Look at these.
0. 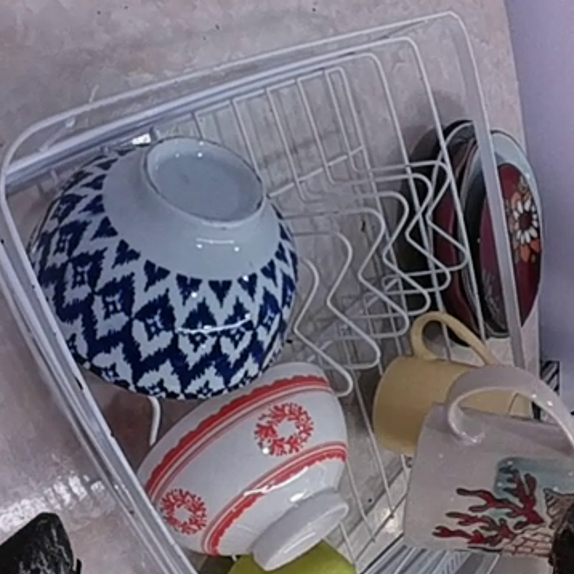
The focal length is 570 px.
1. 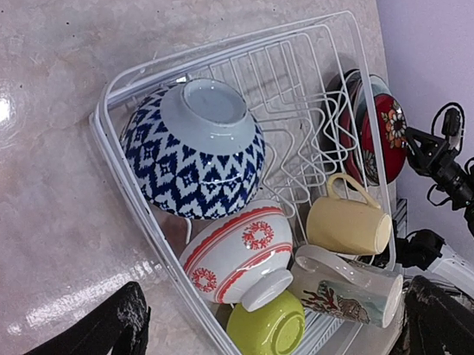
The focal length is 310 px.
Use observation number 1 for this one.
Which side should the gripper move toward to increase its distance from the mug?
Left.
